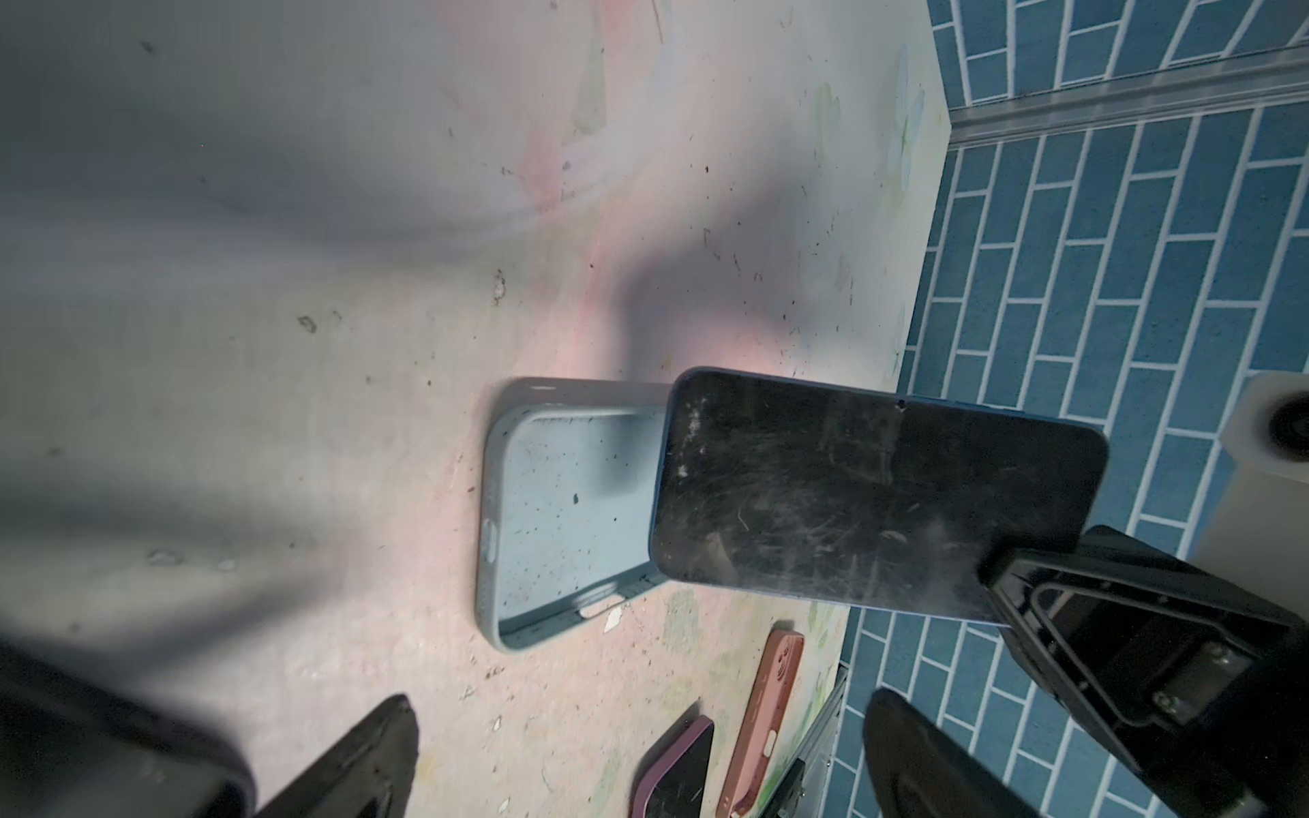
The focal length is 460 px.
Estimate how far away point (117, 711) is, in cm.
8.1
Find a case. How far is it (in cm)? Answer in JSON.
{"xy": [560, 509], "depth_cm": 16.0}
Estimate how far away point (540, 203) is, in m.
0.131
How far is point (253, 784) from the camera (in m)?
0.101
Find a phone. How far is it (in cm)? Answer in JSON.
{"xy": [870, 489], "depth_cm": 13.7}
